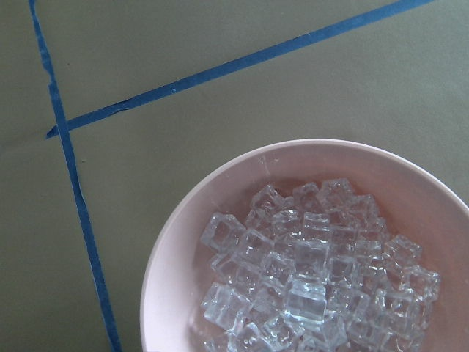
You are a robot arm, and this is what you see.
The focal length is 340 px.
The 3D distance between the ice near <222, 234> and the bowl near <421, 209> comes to 133 mm.
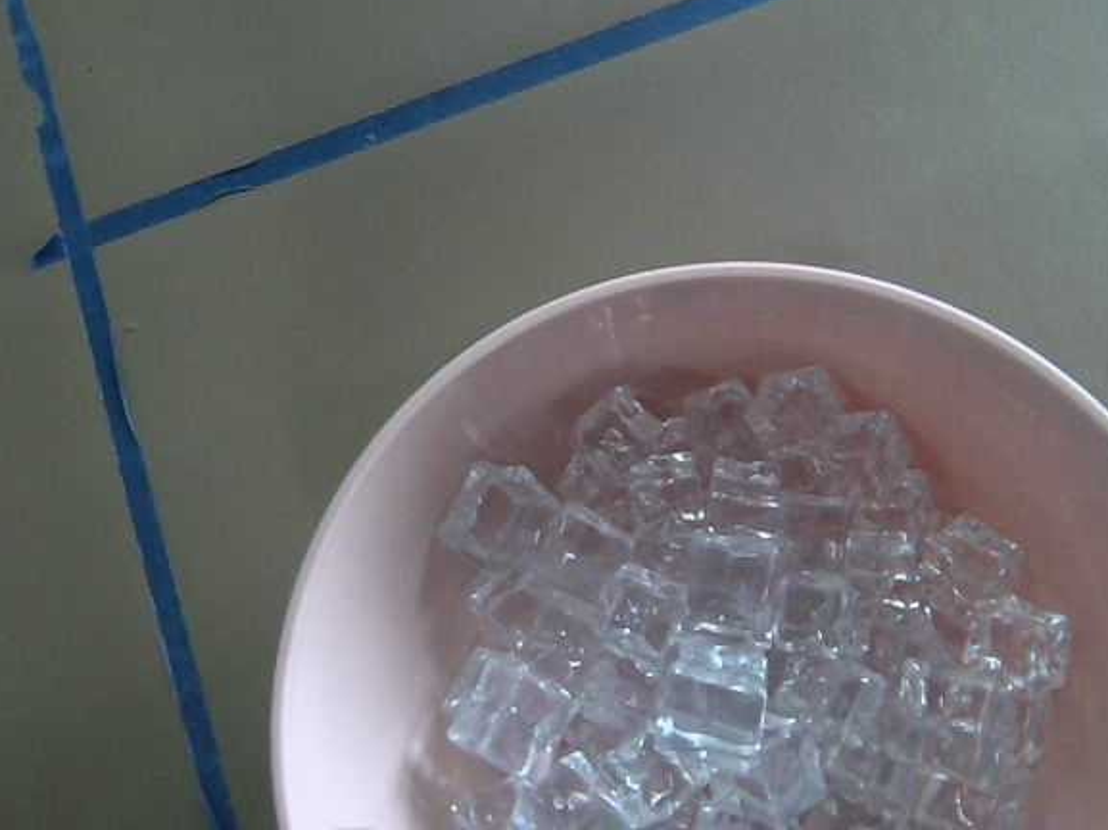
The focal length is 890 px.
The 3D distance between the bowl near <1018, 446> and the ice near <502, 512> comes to 131 mm.
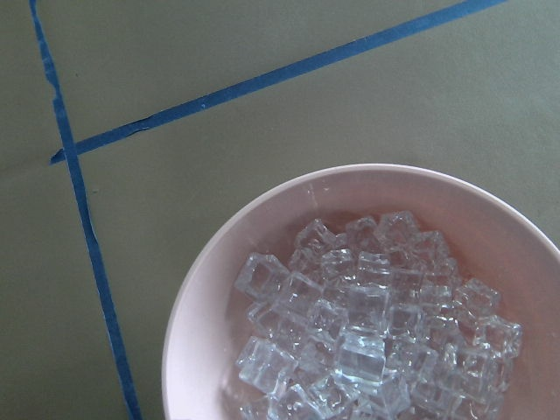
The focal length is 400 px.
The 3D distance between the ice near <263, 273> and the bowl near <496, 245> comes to 130 mm.
